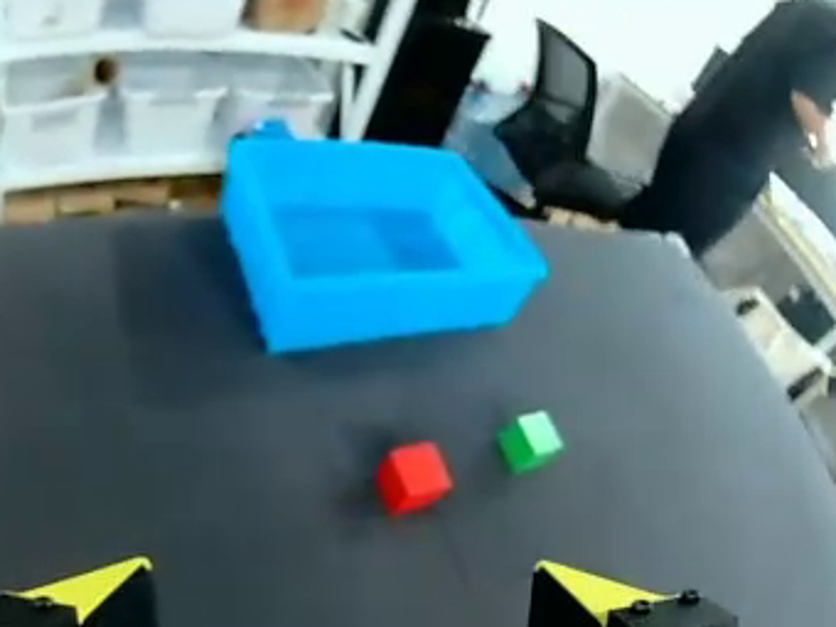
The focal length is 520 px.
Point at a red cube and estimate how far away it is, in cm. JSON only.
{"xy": [416, 478], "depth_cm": 29.5}
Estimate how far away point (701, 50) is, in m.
2.159
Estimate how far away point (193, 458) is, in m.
0.294
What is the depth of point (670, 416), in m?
0.451
